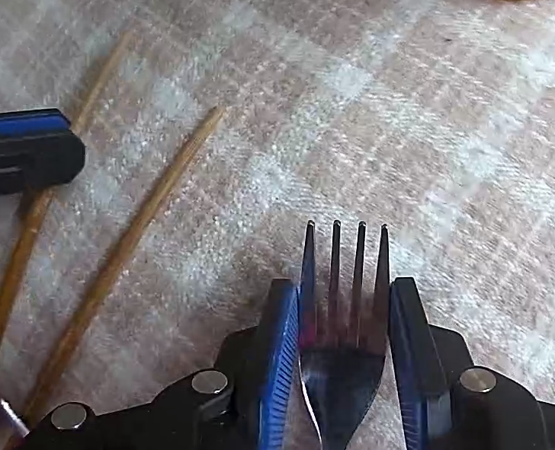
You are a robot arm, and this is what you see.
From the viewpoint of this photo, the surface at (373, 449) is 0.131 metres away.
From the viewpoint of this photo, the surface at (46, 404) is 0.158 metres away.
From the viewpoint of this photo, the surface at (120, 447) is 0.075 metres away.
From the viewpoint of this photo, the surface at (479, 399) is 0.073 metres away.
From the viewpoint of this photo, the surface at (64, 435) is 0.072 metres away.
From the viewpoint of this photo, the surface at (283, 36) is 0.158 metres away.
